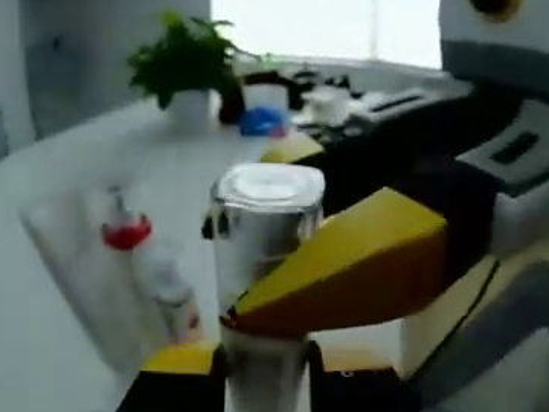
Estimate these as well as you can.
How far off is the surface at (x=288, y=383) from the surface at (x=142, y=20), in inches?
Roughly 107.6 in

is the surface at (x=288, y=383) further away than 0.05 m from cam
Yes

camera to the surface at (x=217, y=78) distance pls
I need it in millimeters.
Roughly 868 mm

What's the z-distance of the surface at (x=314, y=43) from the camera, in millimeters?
Roughly 2000 mm

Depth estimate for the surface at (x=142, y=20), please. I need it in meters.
Roughly 2.110 m

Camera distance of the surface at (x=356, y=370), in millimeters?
Roughly 83 mm

